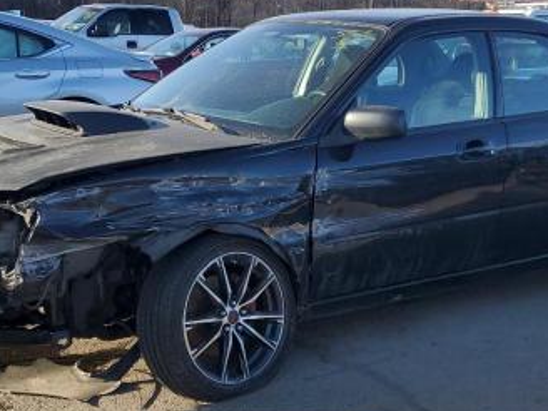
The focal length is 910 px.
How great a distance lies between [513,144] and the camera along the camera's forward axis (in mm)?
4980

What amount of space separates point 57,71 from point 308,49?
4226 millimetres

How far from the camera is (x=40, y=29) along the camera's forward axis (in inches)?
335

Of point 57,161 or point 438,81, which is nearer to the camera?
point 57,161

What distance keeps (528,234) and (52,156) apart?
2.74 m

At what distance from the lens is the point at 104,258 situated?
373cm

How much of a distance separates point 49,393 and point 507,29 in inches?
125

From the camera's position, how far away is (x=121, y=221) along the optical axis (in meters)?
3.70

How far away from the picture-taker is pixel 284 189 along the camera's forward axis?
13.5 feet

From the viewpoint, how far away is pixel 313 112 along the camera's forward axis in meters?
4.32

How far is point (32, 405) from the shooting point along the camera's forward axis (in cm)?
393

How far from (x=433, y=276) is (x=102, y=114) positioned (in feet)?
6.20

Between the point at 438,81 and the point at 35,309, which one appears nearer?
the point at 35,309

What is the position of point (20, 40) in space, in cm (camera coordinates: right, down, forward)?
(-231, -150, 840)

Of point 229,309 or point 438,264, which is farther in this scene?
point 438,264

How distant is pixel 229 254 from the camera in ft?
12.9

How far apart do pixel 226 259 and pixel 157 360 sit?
0.53 meters

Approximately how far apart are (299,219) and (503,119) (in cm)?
152

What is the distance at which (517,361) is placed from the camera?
15.0 feet

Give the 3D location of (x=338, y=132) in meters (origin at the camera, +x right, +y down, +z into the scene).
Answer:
(0.31, -0.34, 4.31)

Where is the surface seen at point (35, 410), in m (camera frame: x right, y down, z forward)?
(-1.03, 0.88, 3.89)
